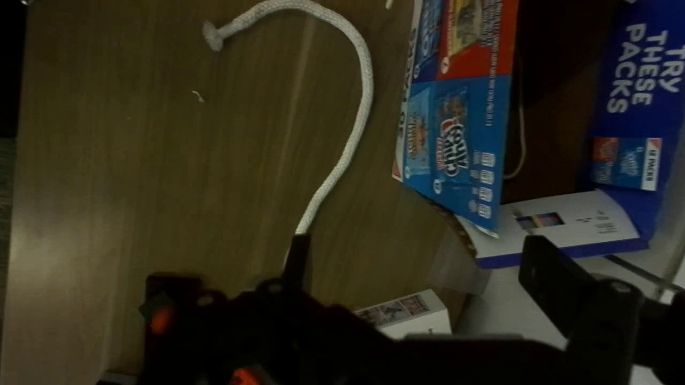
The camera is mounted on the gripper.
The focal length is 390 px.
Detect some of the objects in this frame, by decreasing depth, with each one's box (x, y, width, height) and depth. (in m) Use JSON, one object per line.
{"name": "small white box", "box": [354, 289, 98, 50], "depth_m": 0.536}
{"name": "blue snack box", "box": [590, 0, 95, 241], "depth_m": 0.343}
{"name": "blue snack box", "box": [392, 0, 126, 233], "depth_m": 0.335}

